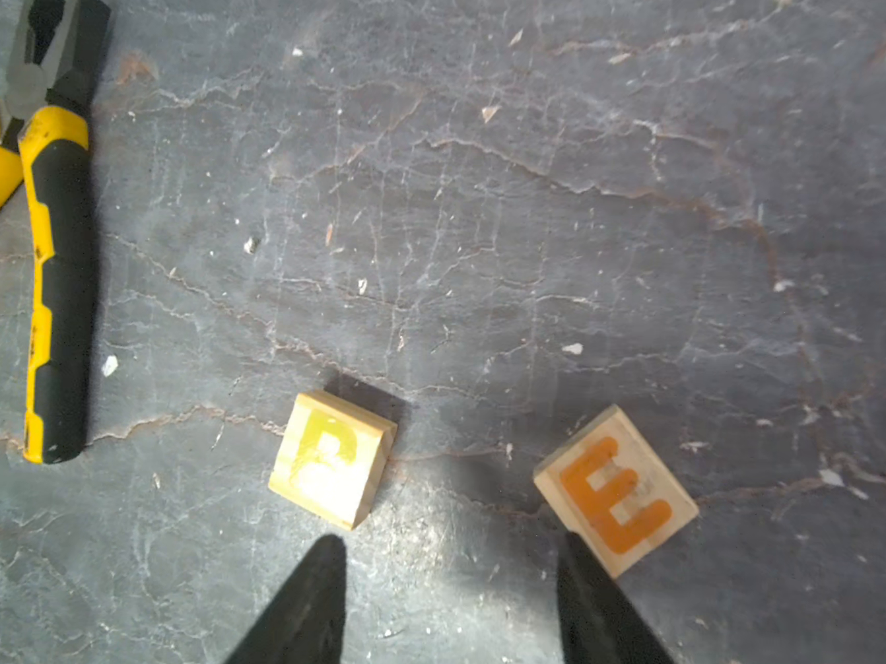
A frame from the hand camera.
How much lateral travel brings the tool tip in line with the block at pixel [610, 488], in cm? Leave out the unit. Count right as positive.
4.0

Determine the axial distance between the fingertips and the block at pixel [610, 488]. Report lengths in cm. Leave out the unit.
2.3

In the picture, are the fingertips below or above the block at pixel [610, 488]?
below

